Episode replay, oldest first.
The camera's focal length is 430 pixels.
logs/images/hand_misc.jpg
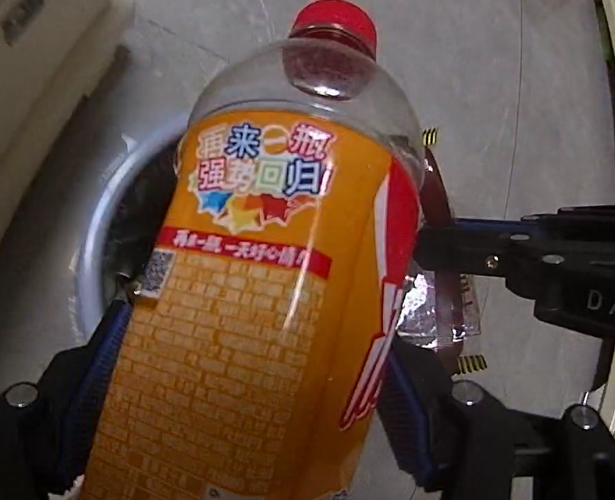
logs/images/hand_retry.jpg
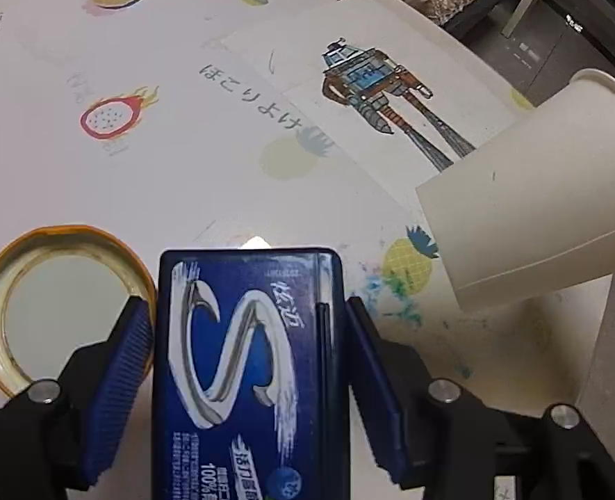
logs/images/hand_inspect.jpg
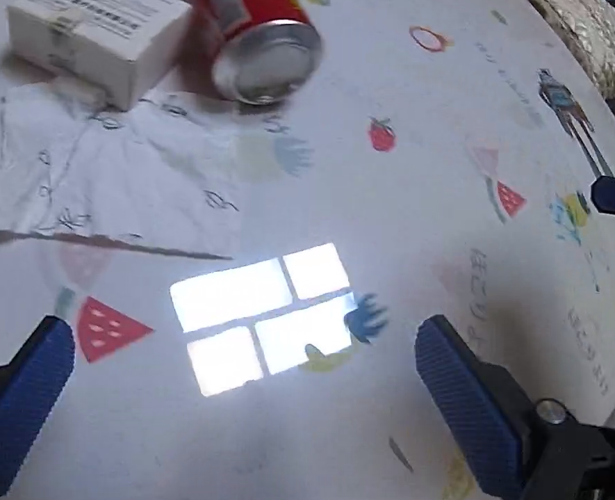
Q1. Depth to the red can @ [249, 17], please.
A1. It's roughly 19.0 centimetres from the lens.

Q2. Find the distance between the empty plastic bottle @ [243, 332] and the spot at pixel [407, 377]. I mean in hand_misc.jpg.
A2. Just about 4.2 centimetres.

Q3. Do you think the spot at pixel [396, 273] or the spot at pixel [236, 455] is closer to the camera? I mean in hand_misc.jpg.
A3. Should be the spot at pixel [236, 455].

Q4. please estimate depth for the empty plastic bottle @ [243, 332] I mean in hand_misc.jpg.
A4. I'd estimate 7.7 centimetres.

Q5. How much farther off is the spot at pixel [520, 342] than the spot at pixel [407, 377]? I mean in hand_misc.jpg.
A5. 61.2 centimetres.

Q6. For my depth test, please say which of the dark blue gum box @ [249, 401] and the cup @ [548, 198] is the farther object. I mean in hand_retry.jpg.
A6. The cup sits farther back.

